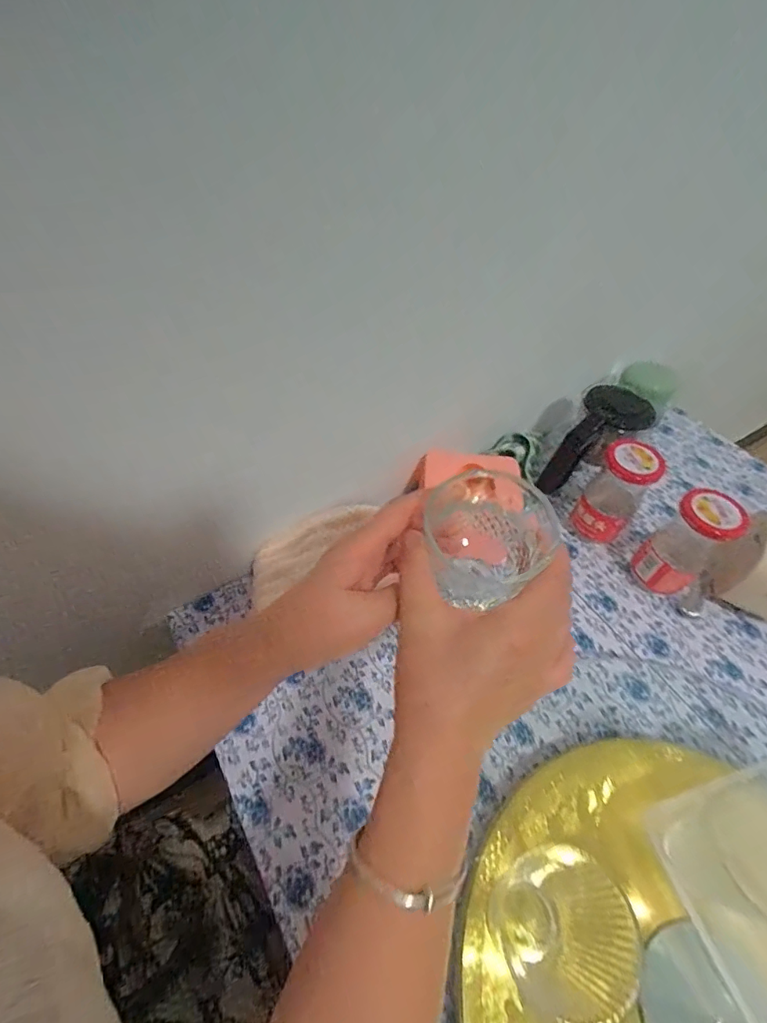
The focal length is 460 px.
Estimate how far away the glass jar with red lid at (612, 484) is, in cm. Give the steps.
Edges: (646, 443), (590, 541)
Actual span ≈ 12.7 cm
Apparent span = sqrt((646 - 590)^2 + (541 - 443)^2) = 113 px
Depth = focal length * actual span / apparent span = 460 * 12.7 / 113 = 51.7 cm
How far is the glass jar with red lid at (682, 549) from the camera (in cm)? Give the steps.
Edges: (641, 586), (730, 497)
Actual span ≈ 13.2 cm
Apparent span = sqrt((730 - 641)^2 + (586 - 497)^2) = 126 px
Depth = focal length * actual span / apparent span = 460 * 13.2 / 126 = 48.2 cm
